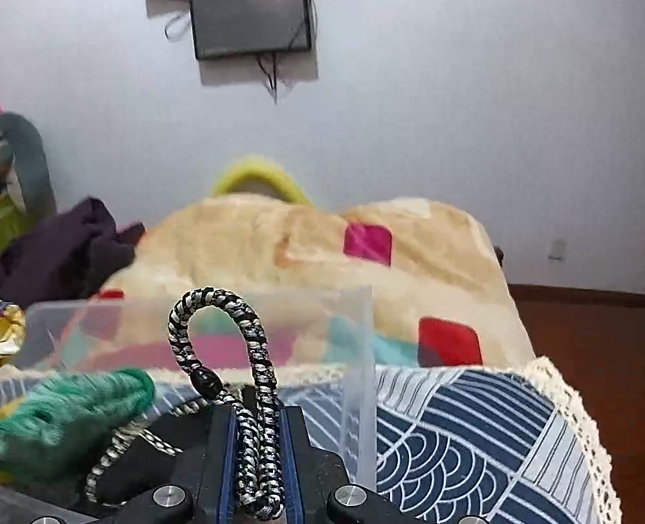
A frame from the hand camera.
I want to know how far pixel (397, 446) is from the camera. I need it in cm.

Roughly 20.8 cm.

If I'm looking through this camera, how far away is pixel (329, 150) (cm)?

Roughly 142.0 cm.

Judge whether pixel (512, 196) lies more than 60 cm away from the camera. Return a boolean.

true

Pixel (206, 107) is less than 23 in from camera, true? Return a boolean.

false

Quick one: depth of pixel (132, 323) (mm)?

Roughly 253 mm.

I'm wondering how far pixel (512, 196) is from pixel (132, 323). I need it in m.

Around 1.528 m.

